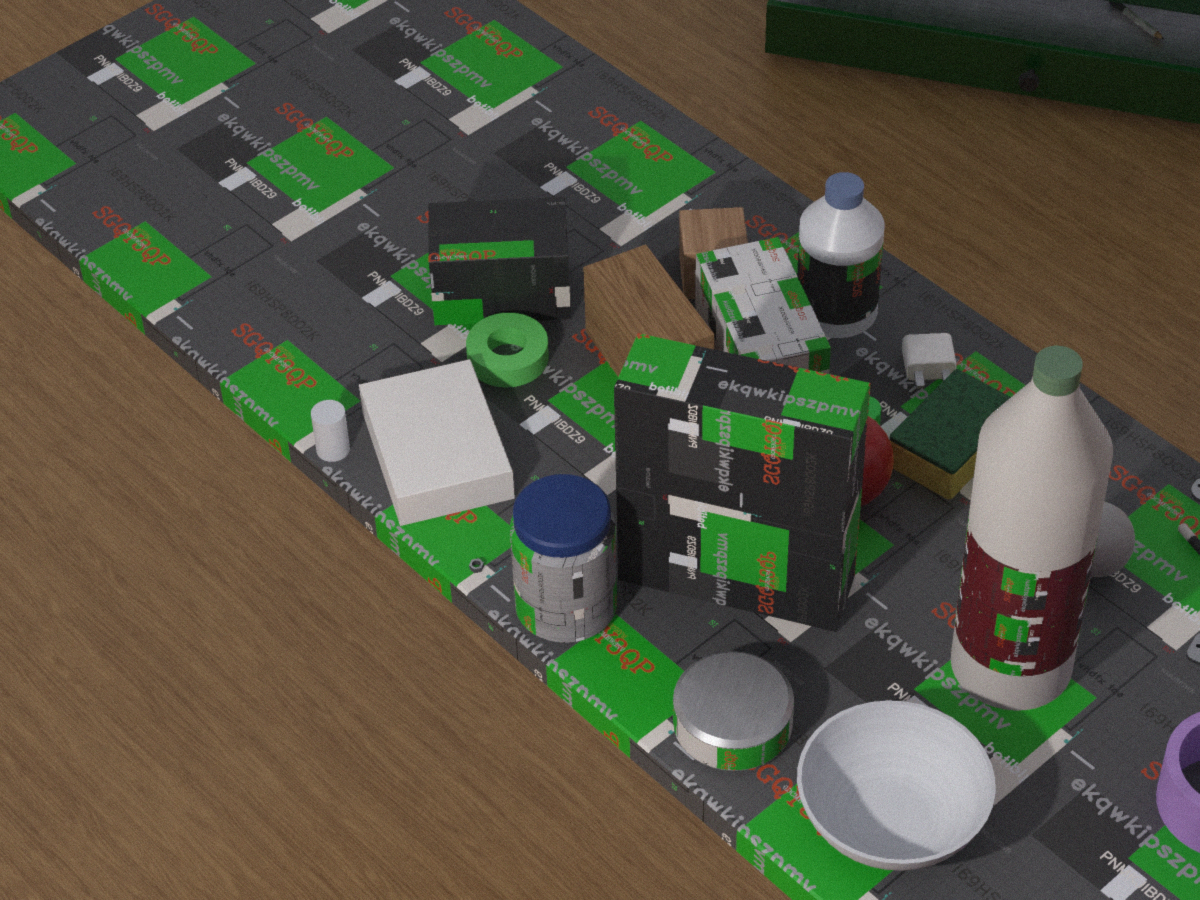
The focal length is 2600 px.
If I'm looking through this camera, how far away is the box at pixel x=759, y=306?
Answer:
2.03 m
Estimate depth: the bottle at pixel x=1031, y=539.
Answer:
1.72 m
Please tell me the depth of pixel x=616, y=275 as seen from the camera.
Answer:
2.06 m
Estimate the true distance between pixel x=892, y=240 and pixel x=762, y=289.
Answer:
1.34 m
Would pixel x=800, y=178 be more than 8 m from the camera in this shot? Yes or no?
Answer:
no
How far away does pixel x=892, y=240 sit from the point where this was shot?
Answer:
3.35 m
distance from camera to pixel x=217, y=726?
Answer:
2.85 m
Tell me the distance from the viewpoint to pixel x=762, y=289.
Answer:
2.04 m
